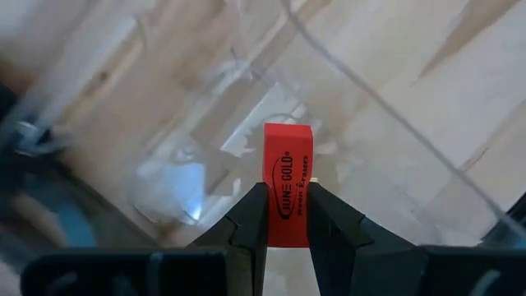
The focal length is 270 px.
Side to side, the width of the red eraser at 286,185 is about 1.6 cm.
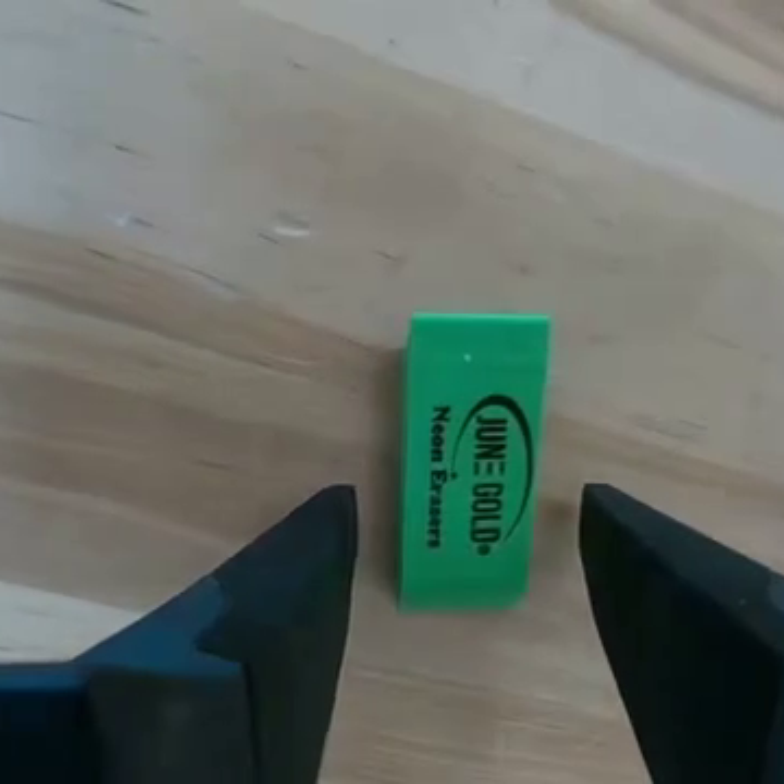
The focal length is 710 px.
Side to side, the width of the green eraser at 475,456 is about 1.9 cm.
